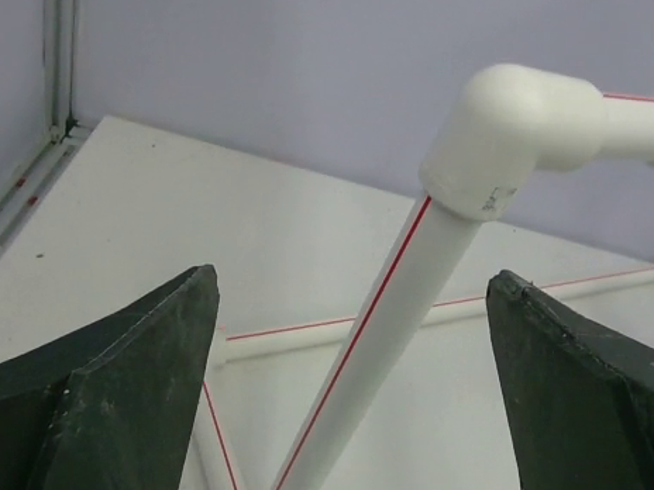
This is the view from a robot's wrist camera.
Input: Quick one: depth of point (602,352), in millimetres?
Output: 89mm
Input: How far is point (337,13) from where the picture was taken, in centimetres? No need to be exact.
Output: 69cm
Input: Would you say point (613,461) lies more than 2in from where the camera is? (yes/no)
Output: Yes
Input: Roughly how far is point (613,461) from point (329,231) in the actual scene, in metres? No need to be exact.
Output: 0.66m
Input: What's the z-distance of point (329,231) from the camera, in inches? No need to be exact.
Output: 29in
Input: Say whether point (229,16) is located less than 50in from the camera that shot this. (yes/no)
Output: Yes
